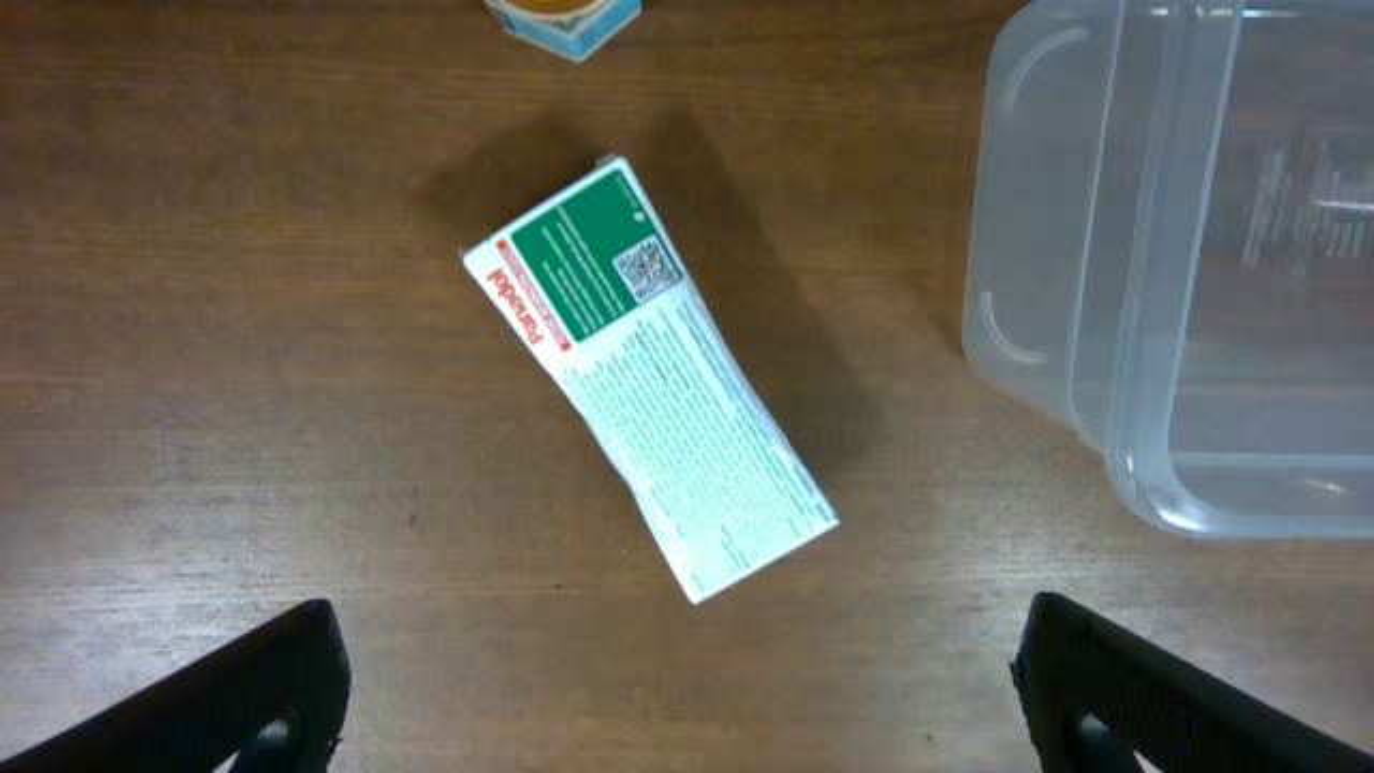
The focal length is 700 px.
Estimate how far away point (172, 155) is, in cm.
20.0
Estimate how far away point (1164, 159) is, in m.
0.22
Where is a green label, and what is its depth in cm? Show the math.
Location: (593, 250)
Edges: (564, 200), (631, 310)
Span in the image = √((631 − 564)² + (310 − 200)²) = 129 px
True span ≈ 3.4 cm
Distance from the camera = focal length × true span / span in the image = 700 × 3.4 / 129 = 18.4 cm
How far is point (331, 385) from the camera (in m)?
0.22
